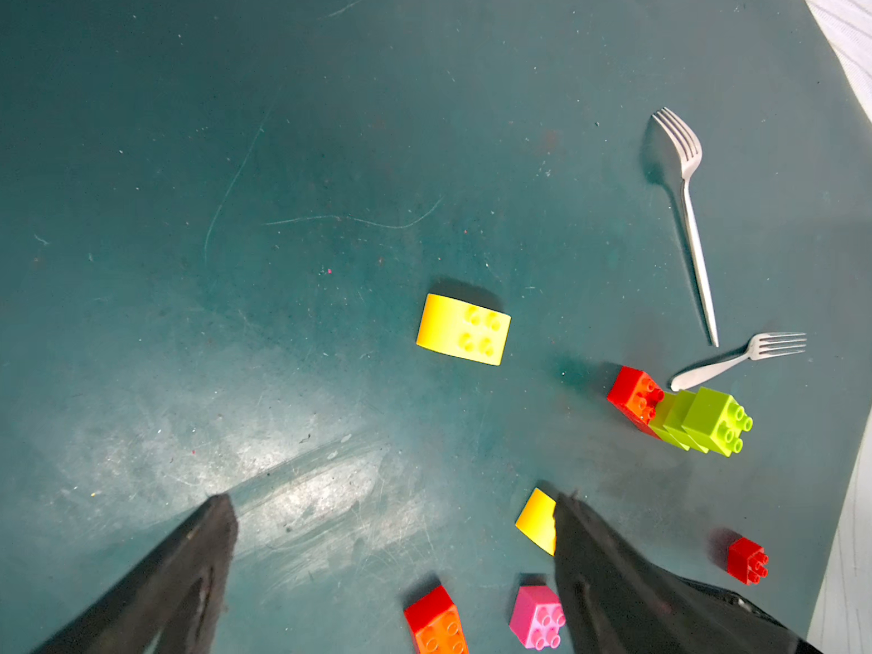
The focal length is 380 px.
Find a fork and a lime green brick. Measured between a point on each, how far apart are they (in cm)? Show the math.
Fork: at (784, 343), depth ≈ 43.2 cm
Lime green brick: at (717, 420), depth ≈ 25.3 cm
Gap across the image ≈ 23.2 cm
Depth gap = 43.2 − 25.3 = 17.9 cm
Distance = √(gap across the image² + depth gap²) = √(23.2² + 17.9²) = 29.3 cm
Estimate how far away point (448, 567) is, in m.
0.268
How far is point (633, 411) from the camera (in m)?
0.308
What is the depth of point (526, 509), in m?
0.293
